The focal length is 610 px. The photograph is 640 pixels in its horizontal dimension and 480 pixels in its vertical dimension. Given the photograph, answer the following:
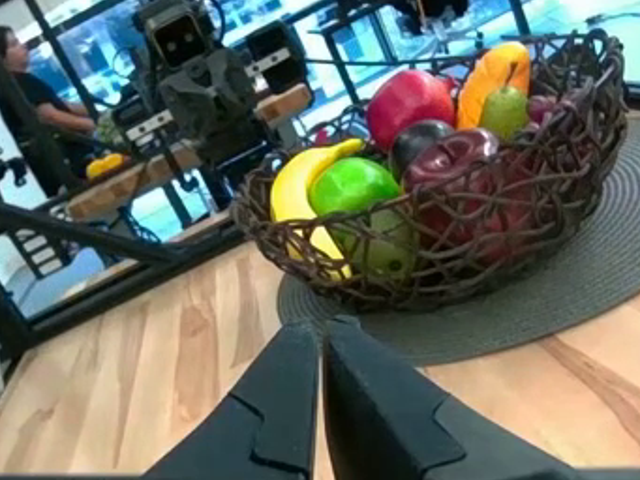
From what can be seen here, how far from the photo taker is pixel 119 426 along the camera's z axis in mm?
498

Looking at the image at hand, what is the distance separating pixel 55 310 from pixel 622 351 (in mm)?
706

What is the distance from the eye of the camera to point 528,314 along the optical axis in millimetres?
397

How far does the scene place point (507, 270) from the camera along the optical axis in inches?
16.78

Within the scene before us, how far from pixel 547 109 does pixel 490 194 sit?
111 millimetres

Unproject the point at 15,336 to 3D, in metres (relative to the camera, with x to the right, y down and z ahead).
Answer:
(-0.400, 0.127, 0.769)

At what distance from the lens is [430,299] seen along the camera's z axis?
440 millimetres

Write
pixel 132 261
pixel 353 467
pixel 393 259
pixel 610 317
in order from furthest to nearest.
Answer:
1. pixel 132 261
2. pixel 393 259
3. pixel 610 317
4. pixel 353 467

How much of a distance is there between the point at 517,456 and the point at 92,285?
0.856 metres

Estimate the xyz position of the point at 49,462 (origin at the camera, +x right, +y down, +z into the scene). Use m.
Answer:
(-0.229, 0.189, 0.495)

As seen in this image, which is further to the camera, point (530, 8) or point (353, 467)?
point (530, 8)

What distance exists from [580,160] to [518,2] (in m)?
4.358

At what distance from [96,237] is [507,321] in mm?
550

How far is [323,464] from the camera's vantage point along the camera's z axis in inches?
13.80

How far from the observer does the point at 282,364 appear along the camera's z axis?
0.275 feet

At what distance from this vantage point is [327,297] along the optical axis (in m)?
0.507

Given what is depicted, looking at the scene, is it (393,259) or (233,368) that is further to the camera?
(233,368)

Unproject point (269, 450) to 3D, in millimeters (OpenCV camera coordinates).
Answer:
(-5, 21, 61)

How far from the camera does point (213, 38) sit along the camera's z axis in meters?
0.581

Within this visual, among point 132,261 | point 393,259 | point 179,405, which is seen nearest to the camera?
point 393,259

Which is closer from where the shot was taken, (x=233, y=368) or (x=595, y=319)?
(x=595, y=319)

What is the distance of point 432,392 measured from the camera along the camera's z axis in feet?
0.253

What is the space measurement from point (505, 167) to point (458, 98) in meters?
0.166
